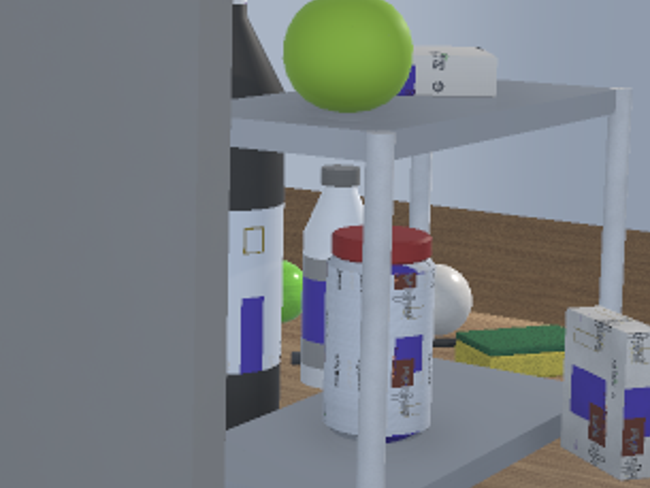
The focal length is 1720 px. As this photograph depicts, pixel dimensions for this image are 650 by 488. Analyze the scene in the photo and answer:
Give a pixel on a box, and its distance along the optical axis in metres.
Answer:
(450, 73), 1.148 metres

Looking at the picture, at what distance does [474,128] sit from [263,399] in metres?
0.28

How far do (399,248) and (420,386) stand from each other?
95mm

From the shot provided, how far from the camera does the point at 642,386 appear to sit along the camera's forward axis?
1.12 m

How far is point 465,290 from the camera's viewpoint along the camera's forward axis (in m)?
1.47

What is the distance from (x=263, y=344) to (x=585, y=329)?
223 mm

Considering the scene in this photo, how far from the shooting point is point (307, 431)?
1150 millimetres

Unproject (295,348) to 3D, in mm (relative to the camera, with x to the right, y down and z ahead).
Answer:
(-25, 87, 1436)

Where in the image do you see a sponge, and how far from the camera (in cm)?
(514,350), 135.1 cm

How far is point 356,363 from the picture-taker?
43.97 inches

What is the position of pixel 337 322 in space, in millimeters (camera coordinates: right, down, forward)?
(8, 51, 1122)

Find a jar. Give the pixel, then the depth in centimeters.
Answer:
(403, 342), 111.4 centimeters

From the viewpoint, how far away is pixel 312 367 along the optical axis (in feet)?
4.33

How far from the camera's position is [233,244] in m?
1.18

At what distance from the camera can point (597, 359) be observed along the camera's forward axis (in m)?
1.14

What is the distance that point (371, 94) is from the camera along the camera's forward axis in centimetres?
101.7
